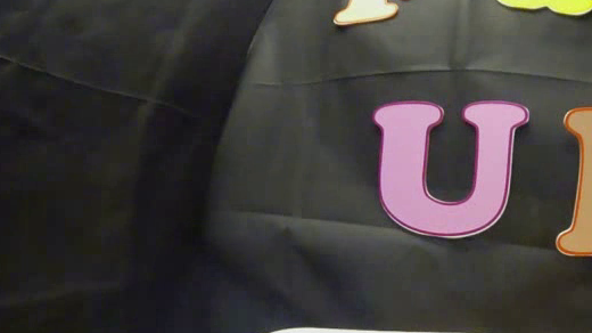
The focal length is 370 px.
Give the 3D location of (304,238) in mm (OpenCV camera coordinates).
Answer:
(18, 188, 826)

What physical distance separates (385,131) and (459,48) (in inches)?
10.39

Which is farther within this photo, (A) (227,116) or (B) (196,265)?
(A) (227,116)

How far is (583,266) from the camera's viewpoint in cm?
46.9

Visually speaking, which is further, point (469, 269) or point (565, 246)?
point (469, 269)

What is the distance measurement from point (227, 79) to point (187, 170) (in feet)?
0.959

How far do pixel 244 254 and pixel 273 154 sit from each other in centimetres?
28.7

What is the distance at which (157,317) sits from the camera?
708 millimetres

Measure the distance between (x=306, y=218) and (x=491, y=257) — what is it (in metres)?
0.429

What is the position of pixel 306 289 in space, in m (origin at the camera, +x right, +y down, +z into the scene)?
(0.015, 0.321, 0.805)

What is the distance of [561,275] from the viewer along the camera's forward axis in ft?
1.614

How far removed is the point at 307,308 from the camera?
2.605ft

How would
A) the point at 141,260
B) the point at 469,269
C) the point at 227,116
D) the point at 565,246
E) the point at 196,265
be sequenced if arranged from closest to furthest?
the point at 565,246, the point at 469,269, the point at 141,260, the point at 196,265, the point at 227,116

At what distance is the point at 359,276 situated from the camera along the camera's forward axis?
2.420 feet

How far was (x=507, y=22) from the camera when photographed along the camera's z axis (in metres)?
0.643

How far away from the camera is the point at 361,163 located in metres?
0.775

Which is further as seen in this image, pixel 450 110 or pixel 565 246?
pixel 450 110

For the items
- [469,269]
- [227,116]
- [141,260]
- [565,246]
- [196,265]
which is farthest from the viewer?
[227,116]

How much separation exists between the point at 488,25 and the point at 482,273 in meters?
0.609

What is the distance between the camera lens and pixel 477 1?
699 millimetres

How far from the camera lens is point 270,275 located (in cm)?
84.4

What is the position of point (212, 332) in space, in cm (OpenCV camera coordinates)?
(-25.5, 46.5, 85.7)

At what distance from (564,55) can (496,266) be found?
516 mm
